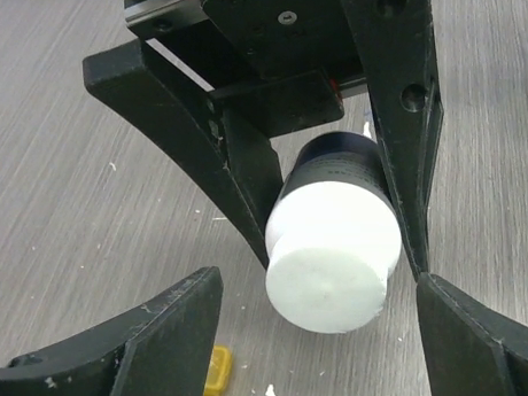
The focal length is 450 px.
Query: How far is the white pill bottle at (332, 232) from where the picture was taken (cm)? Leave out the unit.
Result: 13.9
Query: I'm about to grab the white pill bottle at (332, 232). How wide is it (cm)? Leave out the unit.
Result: 4.7
